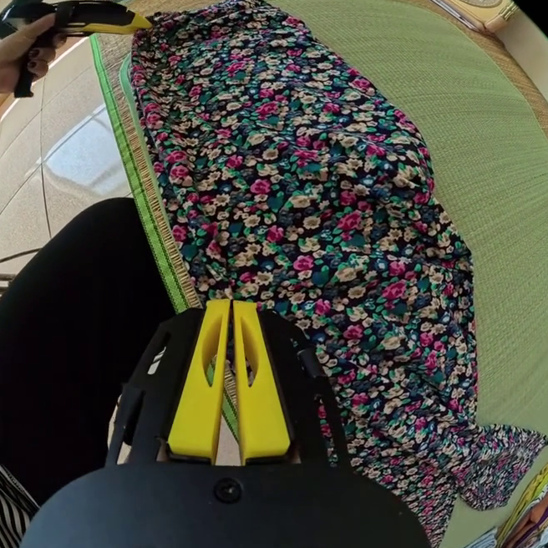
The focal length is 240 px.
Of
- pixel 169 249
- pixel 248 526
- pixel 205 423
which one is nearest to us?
pixel 248 526

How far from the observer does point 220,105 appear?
22.9cm

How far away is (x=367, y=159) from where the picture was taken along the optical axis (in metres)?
0.200

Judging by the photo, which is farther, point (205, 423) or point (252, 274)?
point (252, 274)

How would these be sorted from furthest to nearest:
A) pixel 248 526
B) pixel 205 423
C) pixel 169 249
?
pixel 169 249 → pixel 205 423 → pixel 248 526

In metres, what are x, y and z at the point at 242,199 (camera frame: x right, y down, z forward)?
(-0.027, -0.070, 0.215)

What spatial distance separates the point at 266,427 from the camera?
5.9 centimetres

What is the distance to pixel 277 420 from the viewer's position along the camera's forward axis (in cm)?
6.2

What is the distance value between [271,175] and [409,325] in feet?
0.642

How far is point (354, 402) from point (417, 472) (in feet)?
0.514

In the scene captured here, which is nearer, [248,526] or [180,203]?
[248,526]

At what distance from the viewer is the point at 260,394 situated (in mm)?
69

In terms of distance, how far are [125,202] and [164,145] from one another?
3.31 inches

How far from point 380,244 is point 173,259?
19.6 centimetres

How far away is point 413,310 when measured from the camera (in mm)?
217

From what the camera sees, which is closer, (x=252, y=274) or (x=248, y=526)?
(x=248, y=526)

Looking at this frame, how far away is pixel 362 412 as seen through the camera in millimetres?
207

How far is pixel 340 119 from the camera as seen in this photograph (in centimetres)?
22.7

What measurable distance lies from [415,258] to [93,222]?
1.099 ft

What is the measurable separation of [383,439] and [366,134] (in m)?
0.314

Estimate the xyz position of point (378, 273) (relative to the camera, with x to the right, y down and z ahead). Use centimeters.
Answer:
(9.9, -0.3, 21.7)

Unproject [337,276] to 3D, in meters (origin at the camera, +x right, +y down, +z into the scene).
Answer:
(0.058, 0.002, 0.213)

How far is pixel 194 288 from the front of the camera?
0.205 meters
